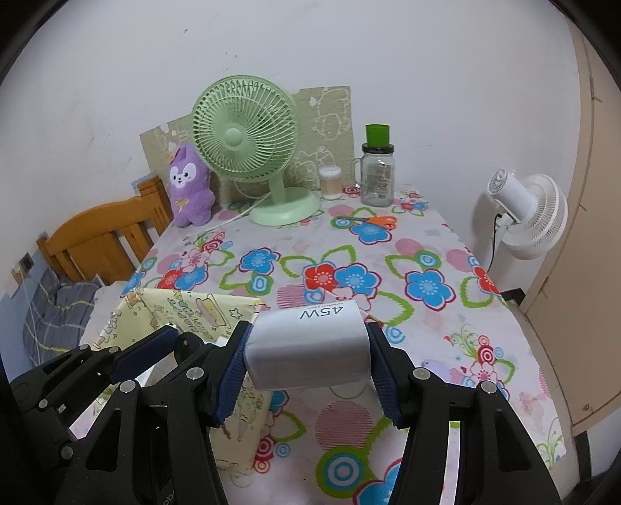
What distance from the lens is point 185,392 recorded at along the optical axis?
2.52 inches

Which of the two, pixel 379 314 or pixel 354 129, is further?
pixel 354 129

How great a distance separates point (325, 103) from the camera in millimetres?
497

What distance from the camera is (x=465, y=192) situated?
2.116 feet

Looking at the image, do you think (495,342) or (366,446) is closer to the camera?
(366,446)

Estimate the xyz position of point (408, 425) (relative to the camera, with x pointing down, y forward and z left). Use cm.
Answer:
(5.2, 6.1, -3.3)

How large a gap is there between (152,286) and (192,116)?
1.131 ft

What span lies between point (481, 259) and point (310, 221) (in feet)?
2.630

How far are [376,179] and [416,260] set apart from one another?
0.214 m

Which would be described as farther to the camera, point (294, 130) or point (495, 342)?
point (294, 130)

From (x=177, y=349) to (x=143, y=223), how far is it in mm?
747

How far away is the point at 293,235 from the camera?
1.567 ft

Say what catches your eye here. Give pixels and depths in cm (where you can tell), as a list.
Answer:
- green fan (248, 148): 37.0 cm
- white charger (309, 346): 9.8 cm
- white fan (532, 210)
- desk (427, 249): 39.5 cm
- purple plush toy (190, 187): 52.4 cm
- glass jar (377, 175)

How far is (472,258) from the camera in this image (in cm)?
36.0

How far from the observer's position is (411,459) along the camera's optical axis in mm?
40

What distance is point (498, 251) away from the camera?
0.819 metres

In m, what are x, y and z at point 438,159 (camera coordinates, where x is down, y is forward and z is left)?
(-0.315, 0.583, -0.386)

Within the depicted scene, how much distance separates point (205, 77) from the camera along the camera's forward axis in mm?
424
